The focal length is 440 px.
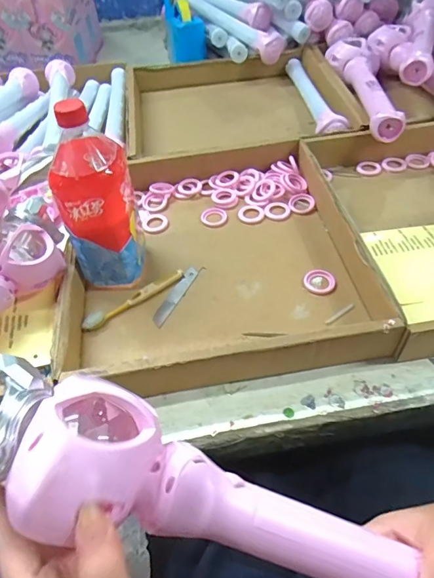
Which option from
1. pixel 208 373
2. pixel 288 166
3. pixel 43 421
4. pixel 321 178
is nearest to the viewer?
pixel 43 421

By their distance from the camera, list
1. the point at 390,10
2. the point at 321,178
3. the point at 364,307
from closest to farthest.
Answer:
1. the point at 364,307
2. the point at 321,178
3. the point at 390,10

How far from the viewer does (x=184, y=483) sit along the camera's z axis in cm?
25.0

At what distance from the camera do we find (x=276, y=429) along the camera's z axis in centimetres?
42.7

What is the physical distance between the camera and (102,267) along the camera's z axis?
1.715 feet

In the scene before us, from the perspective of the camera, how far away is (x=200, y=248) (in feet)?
1.948

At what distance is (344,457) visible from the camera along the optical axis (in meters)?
0.498

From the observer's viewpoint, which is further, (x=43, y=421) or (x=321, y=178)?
(x=321, y=178)

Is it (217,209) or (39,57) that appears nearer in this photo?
(217,209)

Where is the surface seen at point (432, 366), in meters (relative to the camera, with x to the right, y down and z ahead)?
(0.229, 0.082, 0.463)

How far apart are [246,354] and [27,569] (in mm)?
249

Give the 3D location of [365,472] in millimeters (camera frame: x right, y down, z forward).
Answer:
(168, 208, 494)

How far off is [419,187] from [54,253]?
535 mm

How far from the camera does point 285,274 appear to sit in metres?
0.556

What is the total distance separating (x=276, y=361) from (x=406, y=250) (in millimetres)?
249

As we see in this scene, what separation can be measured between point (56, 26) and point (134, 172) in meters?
0.465

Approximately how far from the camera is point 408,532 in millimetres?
302

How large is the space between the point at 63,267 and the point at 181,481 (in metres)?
0.333

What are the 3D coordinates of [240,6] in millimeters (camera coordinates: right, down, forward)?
(48, -573, 882)

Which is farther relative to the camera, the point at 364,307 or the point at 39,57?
the point at 39,57

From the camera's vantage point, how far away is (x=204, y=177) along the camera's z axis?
0.685 metres

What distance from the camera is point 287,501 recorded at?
281mm

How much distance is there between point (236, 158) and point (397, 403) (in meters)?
0.420
